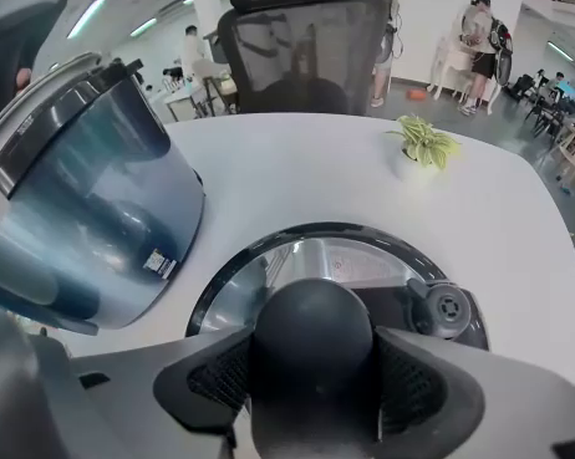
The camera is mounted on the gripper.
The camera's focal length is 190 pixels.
Operator: How far is the black knob at pixel column 315, row 337 from where the picture was taken?
Robot: Roughly 0.072 meters.
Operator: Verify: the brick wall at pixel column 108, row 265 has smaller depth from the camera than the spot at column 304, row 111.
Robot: Not found.
